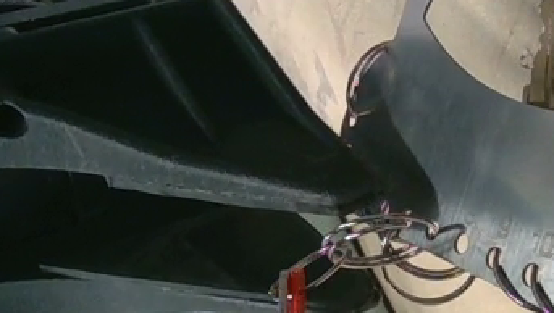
Find the distance between point (517, 162) and the camera. Answer in millimeters.
Approximately 127mm.
Which of these two is further from the camera: point (120, 252), point (336, 254)?
Point (120, 252).
From this vantage point, how far off is point (36, 183), in millimeters?
Approximately 190mm.
How far away from the viewer does point (172, 275) sit, in millimeters?
Approximately 168mm.
Estimate the camera's range to point (241, 262). Answer in millimeters.
Approximately 168mm.
How much distance separates the camera from point (104, 260), in millimeters?
Approximately 176mm.
